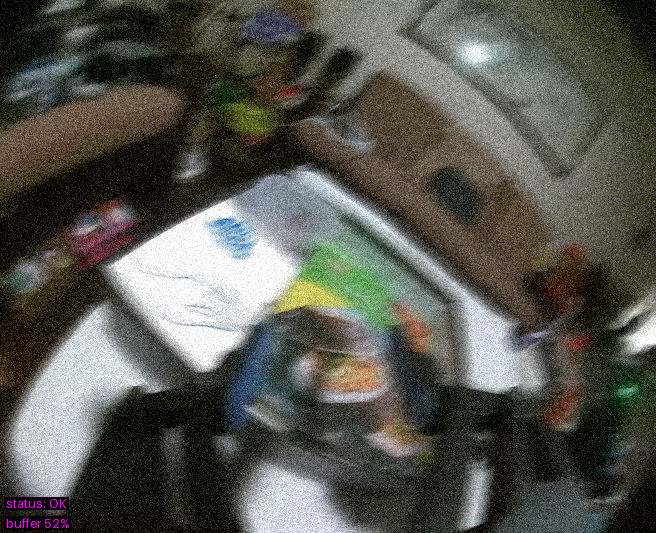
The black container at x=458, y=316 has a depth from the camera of 31.7 cm.
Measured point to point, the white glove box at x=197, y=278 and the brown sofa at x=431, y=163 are 150.4 cm apart.
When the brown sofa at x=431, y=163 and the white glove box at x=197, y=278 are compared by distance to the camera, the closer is the white glove box.
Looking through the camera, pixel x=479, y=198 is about 134.3 cm away.
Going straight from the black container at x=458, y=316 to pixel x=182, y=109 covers 88.7 cm.
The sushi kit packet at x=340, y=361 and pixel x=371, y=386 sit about 3.3 cm from each other.
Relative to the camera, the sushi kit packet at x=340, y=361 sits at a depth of 18.3 cm.
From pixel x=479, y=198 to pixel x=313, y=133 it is 107.4 cm.
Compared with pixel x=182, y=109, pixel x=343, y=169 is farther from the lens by 44.2 cm.
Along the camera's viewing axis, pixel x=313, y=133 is 102.0 cm out.
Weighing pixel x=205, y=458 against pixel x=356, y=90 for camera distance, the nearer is pixel x=205, y=458.
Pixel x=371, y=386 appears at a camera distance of 18.3 cm.
